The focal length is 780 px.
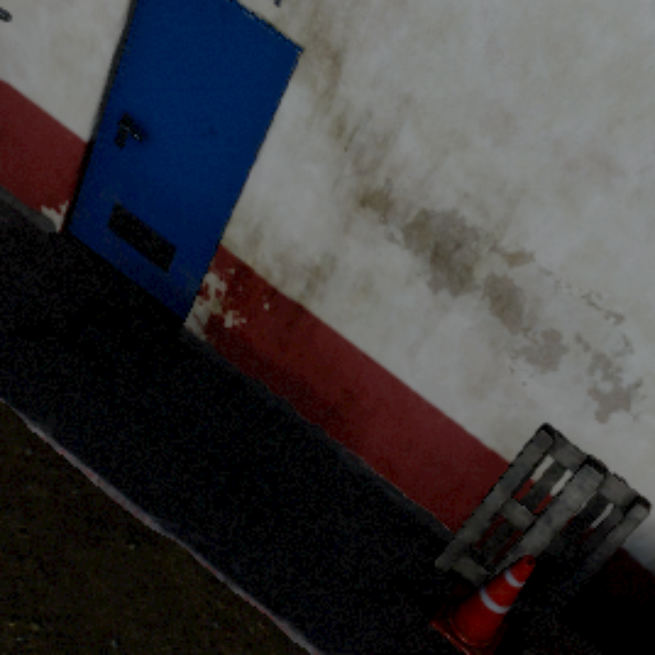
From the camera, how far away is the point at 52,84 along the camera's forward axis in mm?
5546

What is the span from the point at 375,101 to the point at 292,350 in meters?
1.78

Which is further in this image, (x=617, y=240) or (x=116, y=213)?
(x=116, y=213)

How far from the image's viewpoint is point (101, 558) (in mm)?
4200

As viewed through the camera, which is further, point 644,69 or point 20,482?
point 20,482

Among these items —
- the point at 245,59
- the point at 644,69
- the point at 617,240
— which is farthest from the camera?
the point at 245,59

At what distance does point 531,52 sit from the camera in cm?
391

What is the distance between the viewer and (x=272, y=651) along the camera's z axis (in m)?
4.16

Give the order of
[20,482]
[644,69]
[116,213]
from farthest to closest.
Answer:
1. [116,213]
2. [20,482]
3. [644,69]

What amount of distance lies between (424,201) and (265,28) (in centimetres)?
137

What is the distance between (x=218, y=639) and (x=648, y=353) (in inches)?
108

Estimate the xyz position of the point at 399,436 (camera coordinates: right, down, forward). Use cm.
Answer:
(51, 73, 518)

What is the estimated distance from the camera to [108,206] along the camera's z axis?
19.0 feet

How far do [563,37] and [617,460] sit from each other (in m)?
2.41

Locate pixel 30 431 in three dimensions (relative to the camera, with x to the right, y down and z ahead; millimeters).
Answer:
(-1598, 581, 4648)

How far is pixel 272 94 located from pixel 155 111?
90 cm

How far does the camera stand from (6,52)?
18.5 feet

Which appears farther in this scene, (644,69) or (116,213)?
(116,213)

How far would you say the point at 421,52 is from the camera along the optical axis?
13.8ft

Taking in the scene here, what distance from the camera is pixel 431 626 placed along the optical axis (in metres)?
4.63

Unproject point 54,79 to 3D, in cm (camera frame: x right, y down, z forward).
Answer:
(-173, -162, 552)

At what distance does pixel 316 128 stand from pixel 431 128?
0.73m

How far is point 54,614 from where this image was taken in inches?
153
